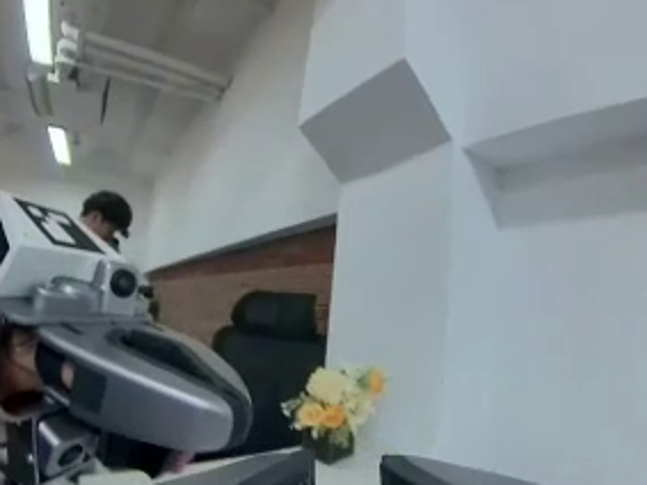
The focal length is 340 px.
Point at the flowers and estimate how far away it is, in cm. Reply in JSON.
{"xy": [334, 403], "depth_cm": 58.3}
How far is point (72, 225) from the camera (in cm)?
18.9
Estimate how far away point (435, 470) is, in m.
0.09
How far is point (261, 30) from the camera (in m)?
2.02
